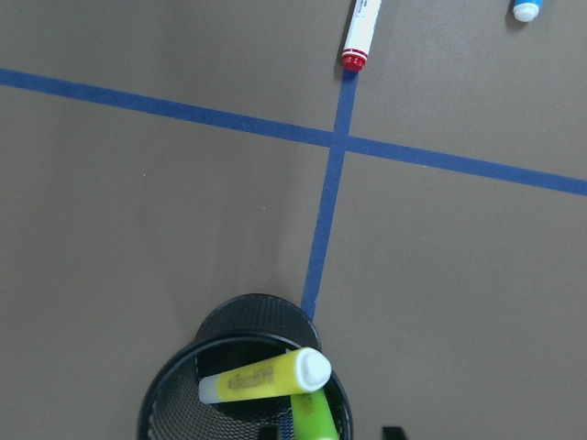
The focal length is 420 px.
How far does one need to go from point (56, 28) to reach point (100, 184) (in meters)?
0.102

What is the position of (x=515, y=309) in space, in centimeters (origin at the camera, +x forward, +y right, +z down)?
(28.0, 14.6, 6.0)

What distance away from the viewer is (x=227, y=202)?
0.892 feet

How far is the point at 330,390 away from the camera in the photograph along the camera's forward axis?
0.628 feet

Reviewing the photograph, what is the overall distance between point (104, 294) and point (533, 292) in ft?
0.919

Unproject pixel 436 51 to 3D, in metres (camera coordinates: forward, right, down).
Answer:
(0.275, 0.092, -0.108)

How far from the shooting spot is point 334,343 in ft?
0.906

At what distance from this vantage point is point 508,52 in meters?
0.276

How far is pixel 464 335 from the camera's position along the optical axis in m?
0.279

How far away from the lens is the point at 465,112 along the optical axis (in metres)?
0.276

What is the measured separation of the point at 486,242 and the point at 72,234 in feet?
0.877

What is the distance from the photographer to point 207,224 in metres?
0.272

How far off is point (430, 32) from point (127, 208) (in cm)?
22.6

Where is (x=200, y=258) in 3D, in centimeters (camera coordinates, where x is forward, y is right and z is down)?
(27.2, -6.0, 2.6)

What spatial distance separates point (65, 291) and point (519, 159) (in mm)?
306

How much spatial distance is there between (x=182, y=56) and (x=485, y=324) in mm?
263

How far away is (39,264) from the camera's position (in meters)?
0.269

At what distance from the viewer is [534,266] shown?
0.917 feet
